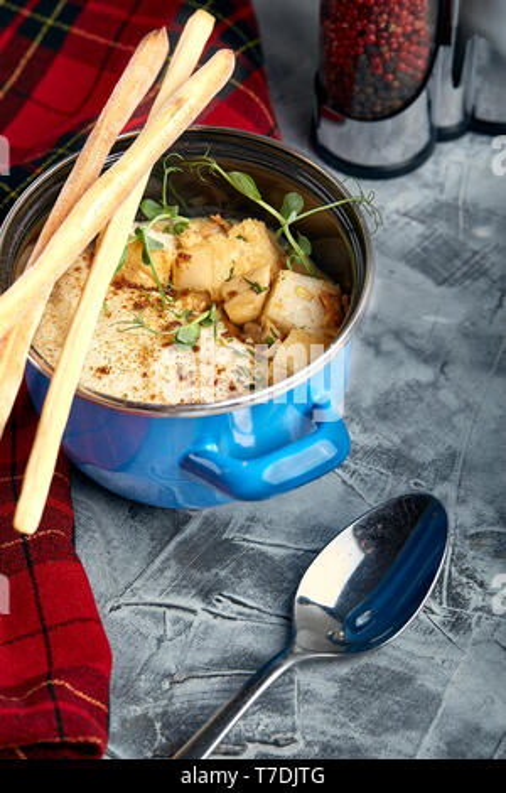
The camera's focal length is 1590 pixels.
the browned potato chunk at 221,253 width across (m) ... 0.028
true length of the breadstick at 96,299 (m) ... 0.175
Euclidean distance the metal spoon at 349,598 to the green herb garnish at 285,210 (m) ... 0.145
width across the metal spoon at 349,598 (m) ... 0.037
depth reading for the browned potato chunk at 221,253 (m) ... 0.574
